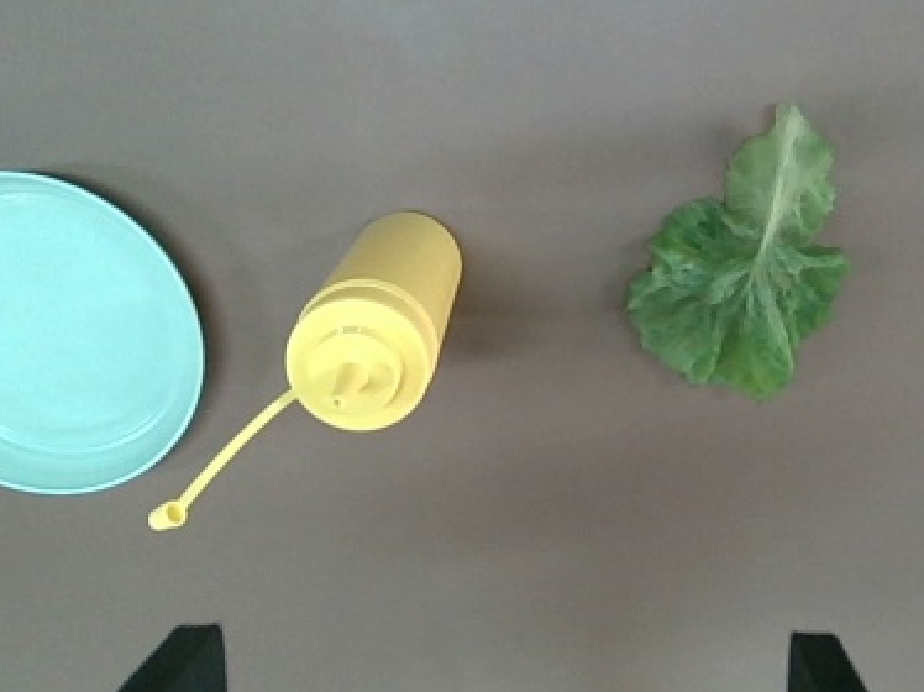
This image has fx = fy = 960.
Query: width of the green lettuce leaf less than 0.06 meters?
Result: no
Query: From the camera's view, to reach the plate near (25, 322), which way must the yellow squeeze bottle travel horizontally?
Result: left
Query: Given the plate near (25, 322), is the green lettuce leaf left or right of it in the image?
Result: right
